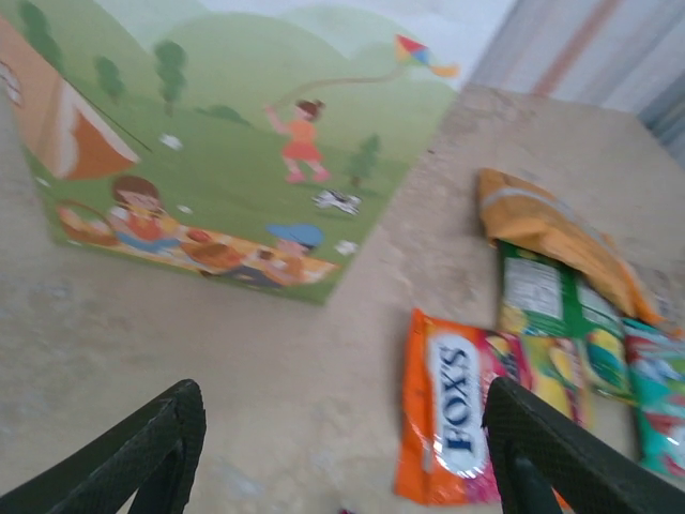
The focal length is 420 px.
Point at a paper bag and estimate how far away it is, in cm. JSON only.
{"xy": [236, 161], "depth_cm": 21.0}
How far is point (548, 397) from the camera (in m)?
0.315
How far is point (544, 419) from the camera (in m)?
0.072
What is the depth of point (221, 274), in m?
0.308
